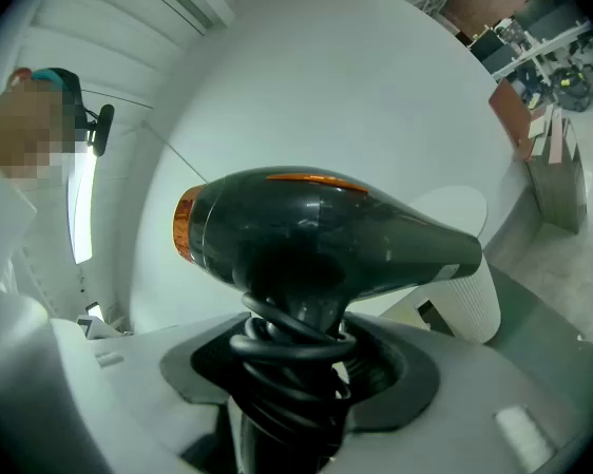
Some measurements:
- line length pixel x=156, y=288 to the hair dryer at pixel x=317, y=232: 205.2 centimetres
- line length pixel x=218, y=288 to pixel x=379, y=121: 149.1 centimetres
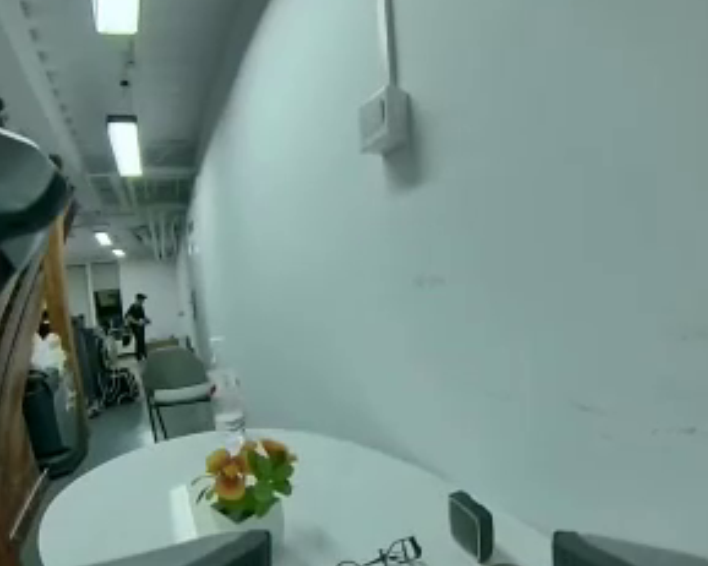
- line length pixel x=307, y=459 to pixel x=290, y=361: 55.0 centimetres
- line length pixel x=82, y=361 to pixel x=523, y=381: 402.7 centimetres
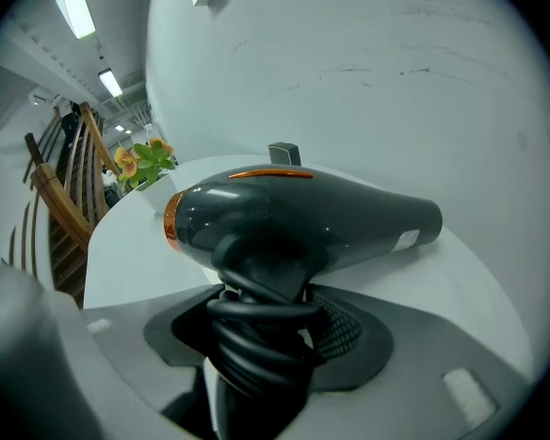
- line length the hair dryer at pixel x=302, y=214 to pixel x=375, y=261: 10.0 centimetres
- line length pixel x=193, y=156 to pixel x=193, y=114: 59.6 centimetres
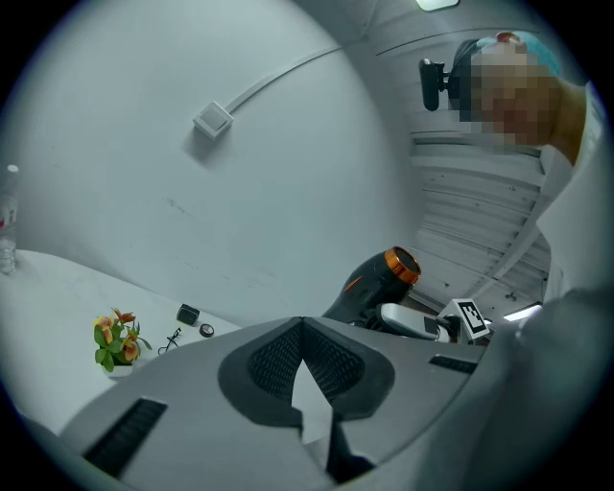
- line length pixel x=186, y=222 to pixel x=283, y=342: 48.2 centimetres
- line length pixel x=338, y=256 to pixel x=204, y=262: 65.5 centimetres
